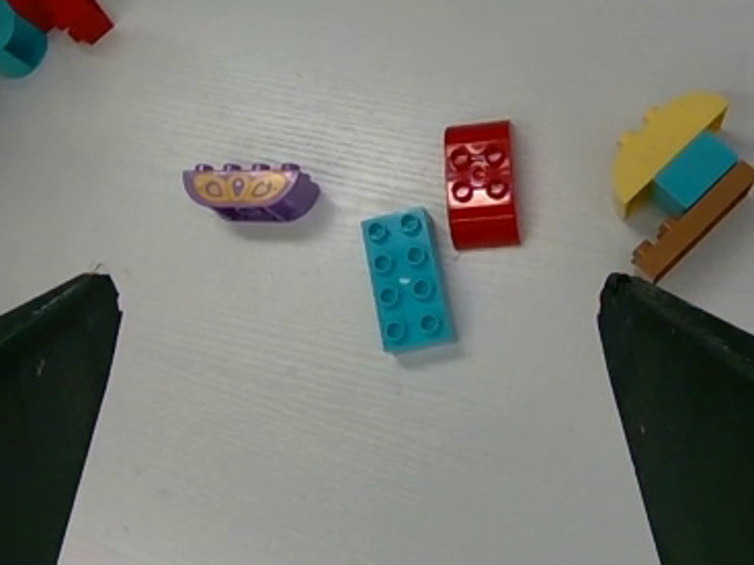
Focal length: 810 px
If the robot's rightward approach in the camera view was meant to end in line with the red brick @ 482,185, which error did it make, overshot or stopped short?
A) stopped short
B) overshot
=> A)
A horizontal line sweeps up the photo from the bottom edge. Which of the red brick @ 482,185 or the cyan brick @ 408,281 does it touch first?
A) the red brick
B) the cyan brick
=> B)
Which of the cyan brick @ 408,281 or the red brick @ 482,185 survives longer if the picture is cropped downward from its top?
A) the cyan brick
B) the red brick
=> A)
